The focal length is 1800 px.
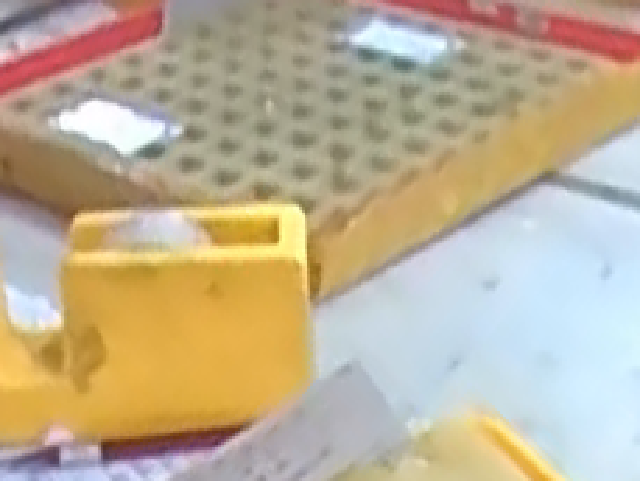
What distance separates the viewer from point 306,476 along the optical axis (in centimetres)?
53.2

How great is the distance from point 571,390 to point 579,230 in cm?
15.1

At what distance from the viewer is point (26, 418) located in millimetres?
665

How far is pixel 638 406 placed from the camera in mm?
666

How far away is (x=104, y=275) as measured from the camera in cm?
63.1

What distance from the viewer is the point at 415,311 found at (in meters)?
0.730

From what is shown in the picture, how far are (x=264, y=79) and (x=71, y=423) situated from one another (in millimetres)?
335

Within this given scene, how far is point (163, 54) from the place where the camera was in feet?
3.215

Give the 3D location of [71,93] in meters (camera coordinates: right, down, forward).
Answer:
(-0.129, -0.076, 0.944)

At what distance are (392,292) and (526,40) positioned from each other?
0.815ft

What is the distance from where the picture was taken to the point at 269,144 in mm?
877

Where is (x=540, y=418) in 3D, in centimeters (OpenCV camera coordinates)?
(8.1, 6.5, 66.0)

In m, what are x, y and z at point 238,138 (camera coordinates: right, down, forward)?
(-0.039, -0.049, 0.883)

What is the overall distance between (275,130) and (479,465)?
1.299 ft

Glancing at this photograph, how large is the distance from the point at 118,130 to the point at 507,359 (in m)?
0.290

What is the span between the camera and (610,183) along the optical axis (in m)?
0.861

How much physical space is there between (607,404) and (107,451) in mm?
186

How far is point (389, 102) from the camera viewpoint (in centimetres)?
90.0
